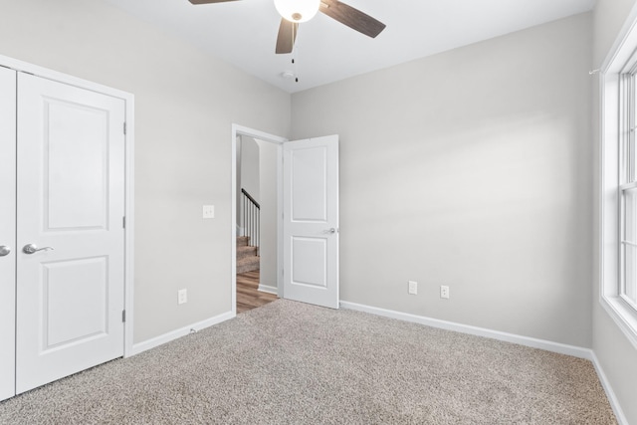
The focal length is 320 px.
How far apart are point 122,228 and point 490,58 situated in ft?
11.3

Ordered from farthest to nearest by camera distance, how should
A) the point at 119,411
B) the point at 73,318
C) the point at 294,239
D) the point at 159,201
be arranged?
the point at 294,239 → the point at 159,201 → the point at 73,318 → the point at 119,411

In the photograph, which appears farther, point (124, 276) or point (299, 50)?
point (299, 50)

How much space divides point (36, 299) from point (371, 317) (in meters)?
2.83

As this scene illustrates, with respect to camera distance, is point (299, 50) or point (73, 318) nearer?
point (73, 318)

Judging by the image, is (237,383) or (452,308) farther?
(452,308)

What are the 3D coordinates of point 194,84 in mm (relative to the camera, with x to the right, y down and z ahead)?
(-1170, -1212, 2975)

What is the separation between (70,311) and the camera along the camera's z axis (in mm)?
2186

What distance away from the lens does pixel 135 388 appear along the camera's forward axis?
6.72ft

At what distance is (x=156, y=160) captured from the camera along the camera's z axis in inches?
105

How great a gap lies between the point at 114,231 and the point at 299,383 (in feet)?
5.79

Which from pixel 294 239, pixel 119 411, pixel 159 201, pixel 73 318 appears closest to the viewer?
pixel 119 411

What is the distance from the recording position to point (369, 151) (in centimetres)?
352

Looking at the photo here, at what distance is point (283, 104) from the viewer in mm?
4074

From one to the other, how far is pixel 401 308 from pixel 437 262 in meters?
0.64

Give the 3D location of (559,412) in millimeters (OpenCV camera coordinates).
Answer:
(1392, 1154, 1817)

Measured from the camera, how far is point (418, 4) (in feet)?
7.76

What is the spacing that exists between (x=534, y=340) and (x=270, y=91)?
373 centimetres

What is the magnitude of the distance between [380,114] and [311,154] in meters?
0.93

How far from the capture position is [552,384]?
2.10 metres

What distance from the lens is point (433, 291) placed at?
3150 mm

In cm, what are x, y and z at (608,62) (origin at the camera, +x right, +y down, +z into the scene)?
(176, -91, 191)

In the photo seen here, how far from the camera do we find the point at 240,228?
6.96m
